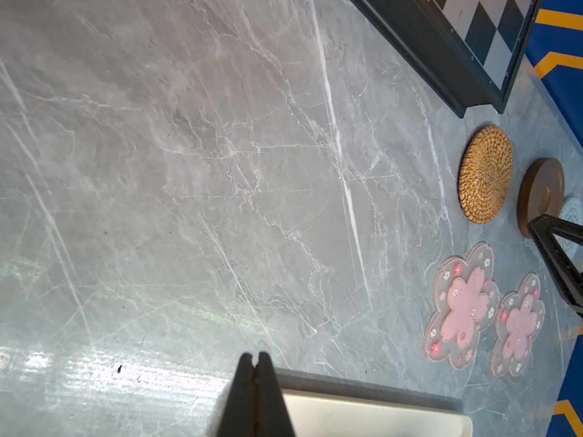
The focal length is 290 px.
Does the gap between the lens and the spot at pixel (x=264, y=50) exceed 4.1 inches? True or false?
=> true
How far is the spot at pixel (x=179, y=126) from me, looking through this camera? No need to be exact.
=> 7 inches
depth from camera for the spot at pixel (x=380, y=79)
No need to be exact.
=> 10 inches
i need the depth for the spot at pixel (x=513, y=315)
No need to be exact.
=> 19 inches
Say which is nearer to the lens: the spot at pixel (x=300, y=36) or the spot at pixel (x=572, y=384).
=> the spot at pixel (x=300, y=36)
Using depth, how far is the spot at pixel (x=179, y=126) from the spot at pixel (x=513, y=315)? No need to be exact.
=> 21 inches
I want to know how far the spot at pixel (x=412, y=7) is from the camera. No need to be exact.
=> 9 inches
